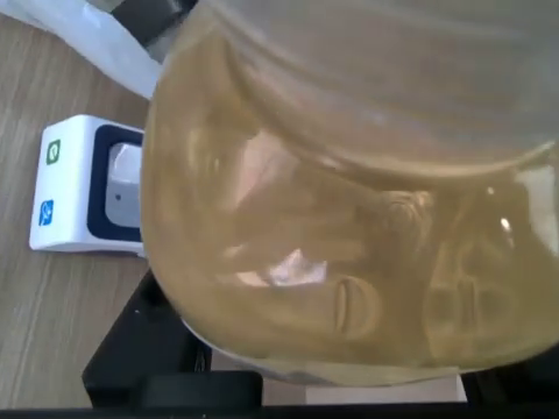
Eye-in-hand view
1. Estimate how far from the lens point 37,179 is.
29.8 centimeters
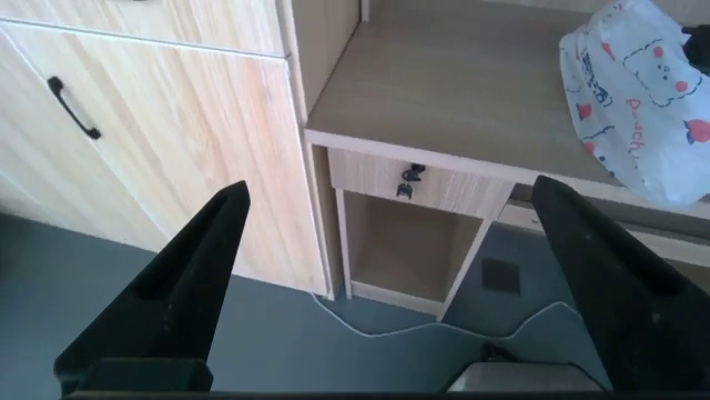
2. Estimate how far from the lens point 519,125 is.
52.5 centimeters
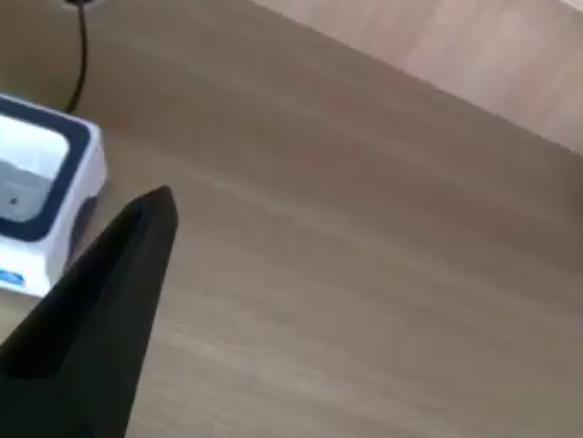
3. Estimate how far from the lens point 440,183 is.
55.3 centimeters
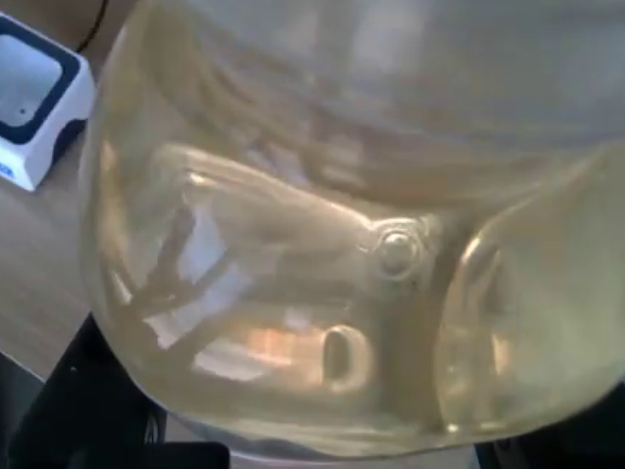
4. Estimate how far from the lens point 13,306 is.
36.8 centimeters
